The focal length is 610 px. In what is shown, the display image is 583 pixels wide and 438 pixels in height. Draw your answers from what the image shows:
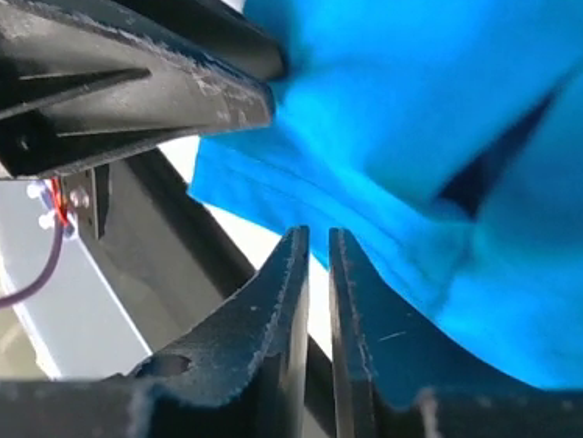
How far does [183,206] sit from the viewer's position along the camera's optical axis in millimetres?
333

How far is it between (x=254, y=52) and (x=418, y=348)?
0.438 feet

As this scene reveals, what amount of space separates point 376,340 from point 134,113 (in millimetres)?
125

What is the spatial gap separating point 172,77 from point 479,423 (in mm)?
152

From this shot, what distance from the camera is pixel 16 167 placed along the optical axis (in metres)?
0.188

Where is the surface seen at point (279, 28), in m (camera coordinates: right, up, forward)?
(-0.004, 0.062, 0.193)

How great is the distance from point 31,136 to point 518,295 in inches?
5.95

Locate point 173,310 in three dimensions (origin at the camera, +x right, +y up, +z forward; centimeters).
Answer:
(-7.1, -5.4, 35.9)

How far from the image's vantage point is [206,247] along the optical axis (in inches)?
12.52

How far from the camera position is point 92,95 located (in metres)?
0.178

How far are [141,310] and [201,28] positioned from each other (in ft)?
0.863

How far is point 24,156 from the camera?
7.39 inches

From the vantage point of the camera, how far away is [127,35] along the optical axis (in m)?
0.158

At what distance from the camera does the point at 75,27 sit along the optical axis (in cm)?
15.6

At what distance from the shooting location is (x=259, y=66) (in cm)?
19.3

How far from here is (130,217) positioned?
0.375 m

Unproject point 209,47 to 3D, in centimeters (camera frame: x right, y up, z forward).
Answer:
(-2.6, 5.5, 18.9)

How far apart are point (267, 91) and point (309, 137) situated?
2.2cm
